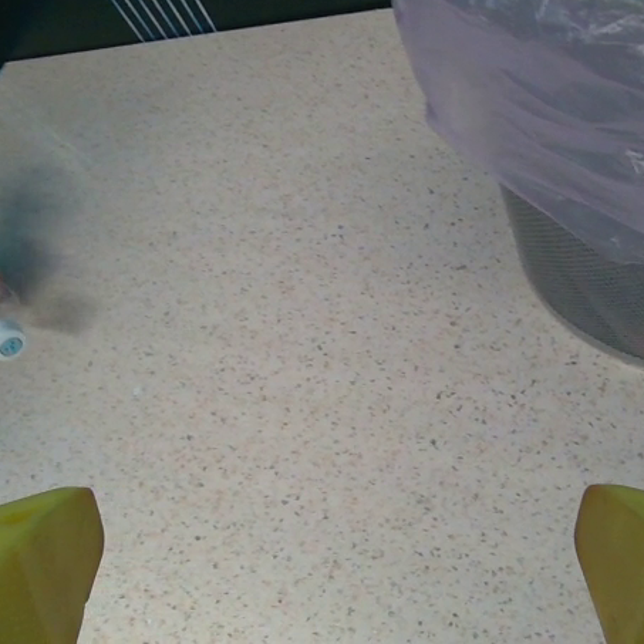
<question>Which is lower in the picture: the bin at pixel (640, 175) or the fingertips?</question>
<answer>In the picture, the fingertips appear lower than the bin at pixel (640, 175).</answer>
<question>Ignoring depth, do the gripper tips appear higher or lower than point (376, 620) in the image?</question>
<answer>In the image, the gripper tips appear higher than point (376, 620).</answer>
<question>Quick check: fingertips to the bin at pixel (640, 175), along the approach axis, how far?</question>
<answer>It's 6.7 cm.</answer>
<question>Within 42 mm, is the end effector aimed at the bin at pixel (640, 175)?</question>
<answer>no</answer>
